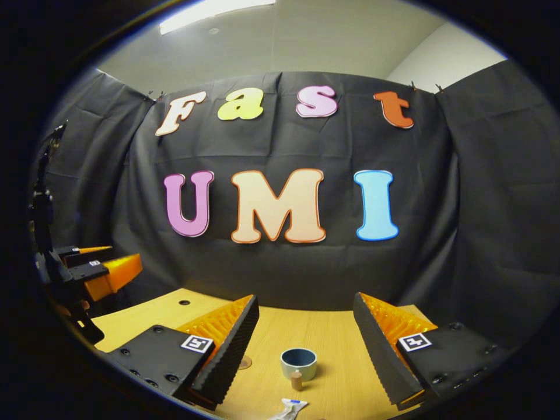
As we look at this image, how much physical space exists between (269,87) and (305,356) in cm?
114.8

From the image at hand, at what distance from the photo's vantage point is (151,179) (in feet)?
2.315

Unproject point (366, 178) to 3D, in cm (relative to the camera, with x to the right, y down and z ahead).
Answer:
(33.1, -14.4, 66.4)

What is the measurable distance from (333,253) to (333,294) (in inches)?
7.87

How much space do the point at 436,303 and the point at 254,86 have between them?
150.4 centimetres

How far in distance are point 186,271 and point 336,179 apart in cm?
77.2

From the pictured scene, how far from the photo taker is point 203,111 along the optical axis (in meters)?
0.739

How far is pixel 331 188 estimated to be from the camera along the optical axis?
2.255ft

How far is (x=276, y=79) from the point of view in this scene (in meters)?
0.738

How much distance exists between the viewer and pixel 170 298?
0.658 meters

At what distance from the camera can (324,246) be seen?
2.210 ft

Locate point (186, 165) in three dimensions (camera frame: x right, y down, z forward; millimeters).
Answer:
(-405, -213, 707)

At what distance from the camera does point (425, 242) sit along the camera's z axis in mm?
592

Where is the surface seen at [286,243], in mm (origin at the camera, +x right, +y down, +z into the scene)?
(21, 144, 700)

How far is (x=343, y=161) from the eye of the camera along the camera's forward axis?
689 mm

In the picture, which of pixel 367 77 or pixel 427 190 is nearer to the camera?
pixel 427 190

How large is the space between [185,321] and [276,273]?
0.434 metres

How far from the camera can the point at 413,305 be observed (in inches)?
21.45

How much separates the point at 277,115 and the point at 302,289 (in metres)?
0.838

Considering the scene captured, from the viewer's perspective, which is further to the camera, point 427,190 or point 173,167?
point 173,167

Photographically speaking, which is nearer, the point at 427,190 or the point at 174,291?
the point at 427,190
